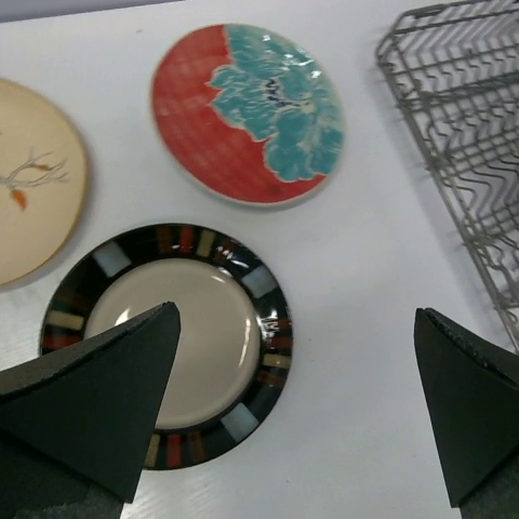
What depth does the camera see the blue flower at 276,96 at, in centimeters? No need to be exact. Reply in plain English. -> The estimated depth of the blue flower at 276,96 from the camera is 49 cm.
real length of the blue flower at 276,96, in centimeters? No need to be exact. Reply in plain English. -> The longest side of the blue flower at 276,96 is approximately 18 cm.
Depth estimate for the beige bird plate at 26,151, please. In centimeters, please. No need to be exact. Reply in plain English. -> The range from the camera to the beige bird plate at 26,151 is 39 cm.
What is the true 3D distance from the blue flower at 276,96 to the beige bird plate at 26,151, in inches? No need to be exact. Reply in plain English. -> The straight-line distance between the blue flower at 276,96 and the beige bird plate at 26,151 is 10 in.
